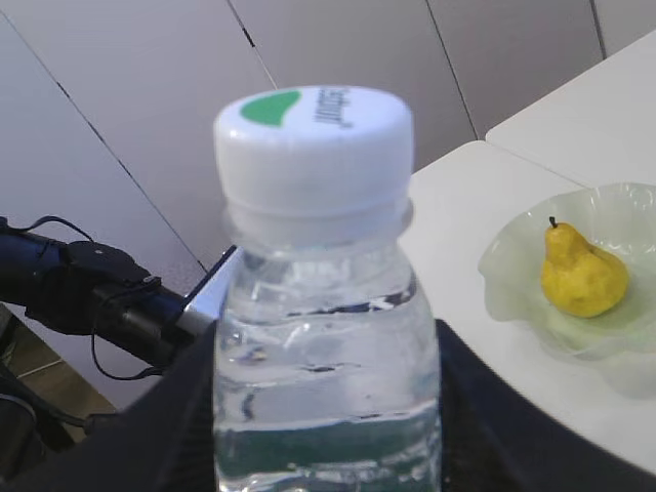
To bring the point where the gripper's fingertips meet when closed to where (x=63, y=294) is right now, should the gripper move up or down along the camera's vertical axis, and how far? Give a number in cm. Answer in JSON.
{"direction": "down", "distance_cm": 3.6}

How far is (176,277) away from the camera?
127.4cm

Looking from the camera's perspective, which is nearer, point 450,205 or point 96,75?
point 450,205

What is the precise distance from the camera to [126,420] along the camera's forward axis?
7.7cm

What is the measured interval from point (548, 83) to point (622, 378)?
112.7 cm

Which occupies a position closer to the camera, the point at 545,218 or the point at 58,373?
the point at 545,218

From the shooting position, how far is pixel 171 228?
121.9 centimetres

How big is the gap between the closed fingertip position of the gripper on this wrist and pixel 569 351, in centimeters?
40.1

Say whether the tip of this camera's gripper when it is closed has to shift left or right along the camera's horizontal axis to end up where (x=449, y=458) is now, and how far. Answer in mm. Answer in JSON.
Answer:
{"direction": "right", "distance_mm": 22}

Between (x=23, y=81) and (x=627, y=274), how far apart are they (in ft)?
3.584

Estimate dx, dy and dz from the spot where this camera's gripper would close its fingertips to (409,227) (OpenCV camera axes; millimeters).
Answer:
(121, -25, 640)

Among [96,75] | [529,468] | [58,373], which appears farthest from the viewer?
[58,373]

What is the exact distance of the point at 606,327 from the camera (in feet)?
1.523

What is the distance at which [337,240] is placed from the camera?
85mm

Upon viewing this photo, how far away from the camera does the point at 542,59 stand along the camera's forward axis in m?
1.325

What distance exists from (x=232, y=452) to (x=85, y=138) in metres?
1.149

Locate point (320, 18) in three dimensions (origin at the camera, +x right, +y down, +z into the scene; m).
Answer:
(-0.022, -0.459, 1.118)

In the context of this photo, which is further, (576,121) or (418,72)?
(418,72)

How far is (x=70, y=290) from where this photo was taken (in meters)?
0.459

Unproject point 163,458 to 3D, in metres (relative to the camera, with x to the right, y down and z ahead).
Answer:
(-0.022, 0.030, 0.066)

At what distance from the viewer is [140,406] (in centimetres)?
8.1

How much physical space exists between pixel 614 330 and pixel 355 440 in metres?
0.459

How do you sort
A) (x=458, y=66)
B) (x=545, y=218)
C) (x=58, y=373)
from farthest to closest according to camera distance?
(x=58, y=373)
(x=458, y=66)
(x=545, y=218)

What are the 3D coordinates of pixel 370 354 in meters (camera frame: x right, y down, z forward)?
(0.007, 0.021, 0.083)

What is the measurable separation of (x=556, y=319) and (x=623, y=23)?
106.1 cm

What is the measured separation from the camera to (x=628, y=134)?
2.235ft

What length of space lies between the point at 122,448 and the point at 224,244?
122.1 cm
